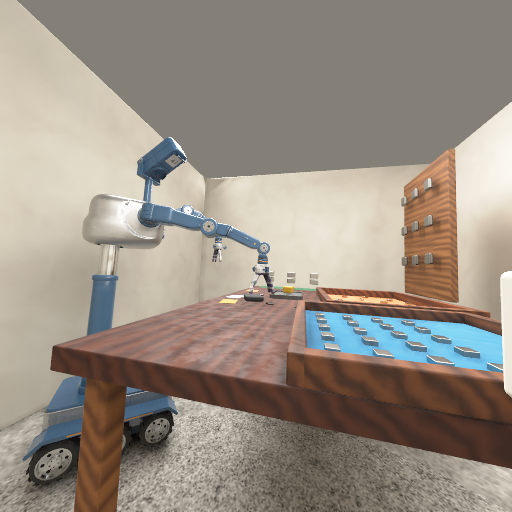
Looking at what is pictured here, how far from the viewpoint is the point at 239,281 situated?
10.022 ft

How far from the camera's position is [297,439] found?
1.149 m

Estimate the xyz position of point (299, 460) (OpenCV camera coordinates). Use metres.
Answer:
(0.220, 1.032, 1.022)

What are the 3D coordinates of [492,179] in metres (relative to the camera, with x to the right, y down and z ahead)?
(2.089, -0.676, 1.788)

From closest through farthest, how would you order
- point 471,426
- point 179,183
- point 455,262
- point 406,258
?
point 471,426 < point 455,262 < point 406,258 < point 179,183

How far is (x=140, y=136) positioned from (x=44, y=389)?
2163 mm

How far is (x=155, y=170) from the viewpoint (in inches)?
49.89

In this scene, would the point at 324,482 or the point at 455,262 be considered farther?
the point at 455,262

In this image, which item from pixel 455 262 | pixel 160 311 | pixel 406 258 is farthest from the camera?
pixel 160 311

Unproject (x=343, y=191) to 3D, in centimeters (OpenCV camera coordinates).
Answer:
(121.3, -89.4, 280.8)

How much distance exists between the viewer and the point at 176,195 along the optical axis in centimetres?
257.7

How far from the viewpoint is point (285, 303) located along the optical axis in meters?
1.064

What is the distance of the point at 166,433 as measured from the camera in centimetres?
108.8

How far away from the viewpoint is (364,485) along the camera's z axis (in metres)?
0.914

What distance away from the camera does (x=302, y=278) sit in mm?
2846

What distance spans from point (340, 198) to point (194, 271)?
235.1 cm

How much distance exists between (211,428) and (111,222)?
1.304m

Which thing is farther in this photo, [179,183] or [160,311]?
[179,183]

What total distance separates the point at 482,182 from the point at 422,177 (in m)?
0.631

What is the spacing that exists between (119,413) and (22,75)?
1.873 metres

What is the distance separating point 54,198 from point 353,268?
301.2 centimetres

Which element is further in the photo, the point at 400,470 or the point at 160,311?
the point at 160,311

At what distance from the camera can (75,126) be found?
4.711 feet
